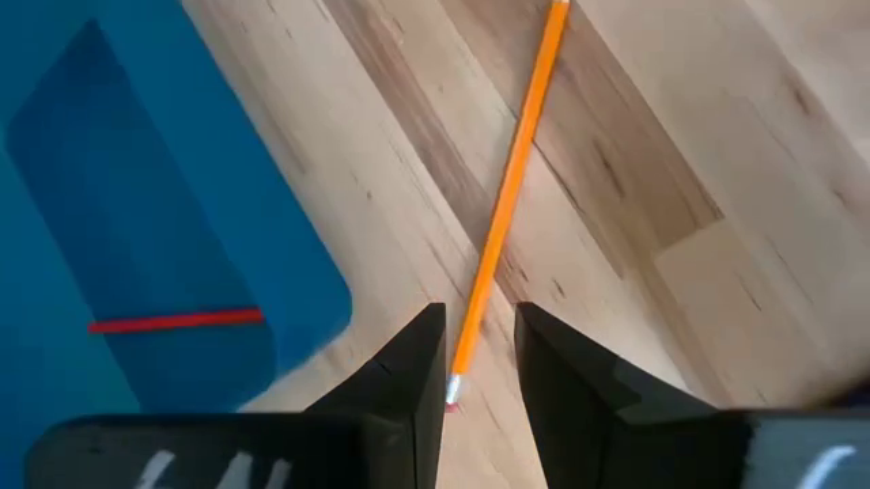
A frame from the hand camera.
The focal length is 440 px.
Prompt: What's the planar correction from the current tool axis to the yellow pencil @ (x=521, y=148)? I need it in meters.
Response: right 0.022 m, then up 0.029 m

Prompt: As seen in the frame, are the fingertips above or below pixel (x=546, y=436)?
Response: above

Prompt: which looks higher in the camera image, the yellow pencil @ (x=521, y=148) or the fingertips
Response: the yellow pencil @ (x=521, y=148)

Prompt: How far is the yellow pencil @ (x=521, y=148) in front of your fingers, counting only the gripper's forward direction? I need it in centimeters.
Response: 8.8 cm

